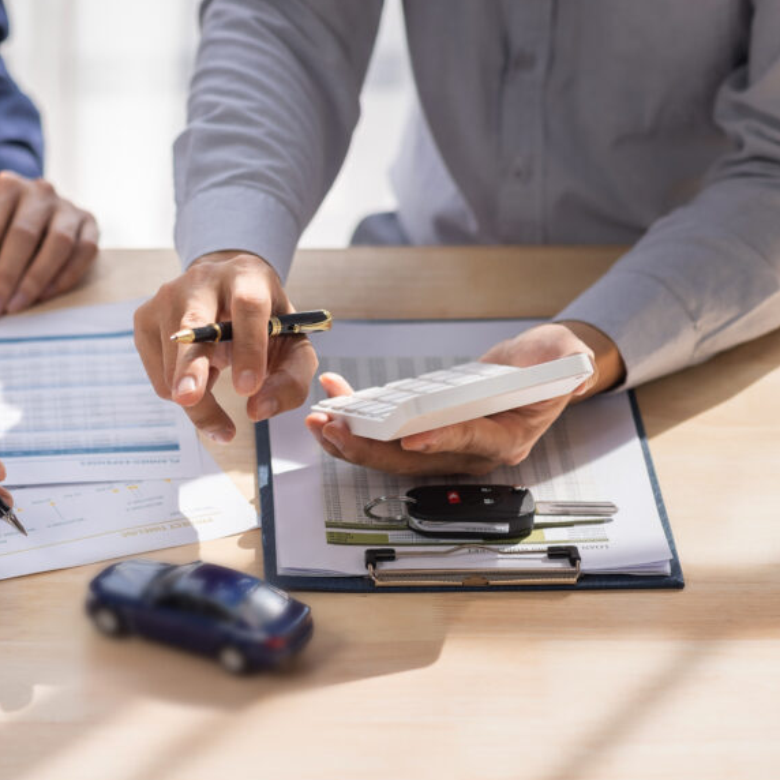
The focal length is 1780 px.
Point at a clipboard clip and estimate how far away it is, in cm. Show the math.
Pixel: (472, 577)
Edge pixels: (367, 566), (578, 566)
Size in the image = 578 - 367 = 211 px
Real size ≈ 11.0 cm
Distance from the camera = focal length · real size / size in the image = 1780 · 11.0 / 211 = 92.8 cm
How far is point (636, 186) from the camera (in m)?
1.240
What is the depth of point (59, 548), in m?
0.946
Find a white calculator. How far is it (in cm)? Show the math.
Pixel: (452, 396)
Edge pixels: (315, 409), (591, 368)
Size in the image = √((591 - 315)² + (409 - 368)²) = 279 px
Real size ≈ 14.8 cm
Distance from the camera = focal length · real size / size in the image = 1780 · 14.8 / 279 = 94.4 cm
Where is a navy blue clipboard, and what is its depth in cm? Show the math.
Pixel: (382, 589)
Edge pixels: (265, 531), (675, 548)
Size in the image = √((675 - 265)² + (548 - 531)²) = 410 px
Real size ≈ 21.3 cm
Distance from the camera = focal length · real size / size in the image = 1780 · 21.3 / 410 = 92.5 cm
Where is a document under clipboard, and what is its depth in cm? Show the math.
Pixel: (449, 559)
Edge pixels: (261, 497), (671, 533)
Size in the image = √((671 - 261)² + (533 - 497)²) = 412 px
Real size ≈ 21.4 cm
Distance from the camera = focal length · real size / size in the image = 1780 · 21.4 / 412 = 92.5 cm
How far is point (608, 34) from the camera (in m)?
1.173
